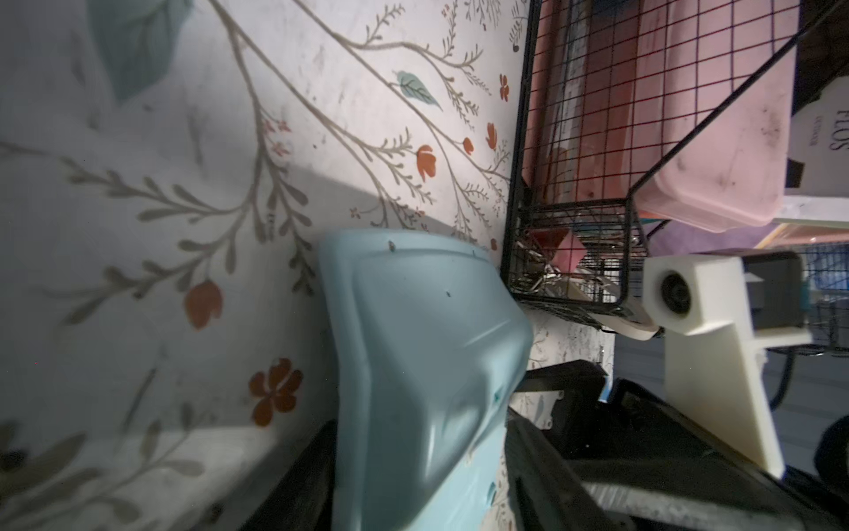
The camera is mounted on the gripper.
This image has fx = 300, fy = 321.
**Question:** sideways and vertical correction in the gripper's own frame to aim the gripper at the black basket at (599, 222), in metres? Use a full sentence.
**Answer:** To line the gripper up with the black basket at (599, 222) in its own frame, it should move 0.118m right and 0.022m up.

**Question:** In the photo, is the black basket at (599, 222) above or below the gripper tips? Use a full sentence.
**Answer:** In the photo, the black basket at (599, 222) is above the gripper tips.

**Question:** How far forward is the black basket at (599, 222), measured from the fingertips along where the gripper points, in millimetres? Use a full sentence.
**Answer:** The along-axis distance from the fingertips to the black basket at (599, 222) works out to 127mm.

